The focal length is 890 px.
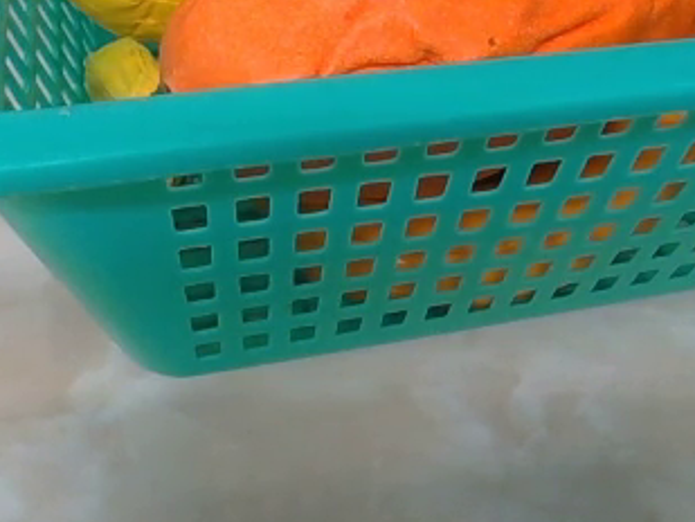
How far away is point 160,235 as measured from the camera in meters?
0.15

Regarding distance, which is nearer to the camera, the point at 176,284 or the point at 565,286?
the point at 176,284

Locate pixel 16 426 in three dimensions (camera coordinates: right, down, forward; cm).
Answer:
(-7.6, 3.8, 20.6)

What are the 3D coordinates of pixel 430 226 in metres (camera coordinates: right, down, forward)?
(0.016, -0.007, 0.167)

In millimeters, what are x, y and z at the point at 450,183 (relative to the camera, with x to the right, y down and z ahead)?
(18, -14, 152)

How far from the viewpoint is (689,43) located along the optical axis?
13.4 centimetres

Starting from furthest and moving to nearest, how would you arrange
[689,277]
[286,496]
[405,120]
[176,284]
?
1. [689,277]
2. [286,496]
3. [176,284]
4. [405,120]

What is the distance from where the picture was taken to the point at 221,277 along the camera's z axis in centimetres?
16.8

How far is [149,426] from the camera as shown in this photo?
20.7 cm

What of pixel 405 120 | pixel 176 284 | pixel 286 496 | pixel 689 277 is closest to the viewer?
pixel 405 120

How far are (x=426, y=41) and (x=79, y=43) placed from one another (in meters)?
0.12

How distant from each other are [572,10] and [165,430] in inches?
5.12

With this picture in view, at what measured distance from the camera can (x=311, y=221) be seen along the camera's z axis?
0.508ft

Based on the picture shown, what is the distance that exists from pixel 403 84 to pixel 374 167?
0.02 m

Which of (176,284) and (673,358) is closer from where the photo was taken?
(176,284)

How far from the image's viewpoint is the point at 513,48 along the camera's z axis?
0.18 meters

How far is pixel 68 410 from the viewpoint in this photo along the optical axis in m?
0.21

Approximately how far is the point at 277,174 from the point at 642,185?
0.07 metres

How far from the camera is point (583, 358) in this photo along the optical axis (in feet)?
0.73

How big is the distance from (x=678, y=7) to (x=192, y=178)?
0.413 feet

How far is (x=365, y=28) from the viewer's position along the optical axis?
0.17m

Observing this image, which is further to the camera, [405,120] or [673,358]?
[673,358]
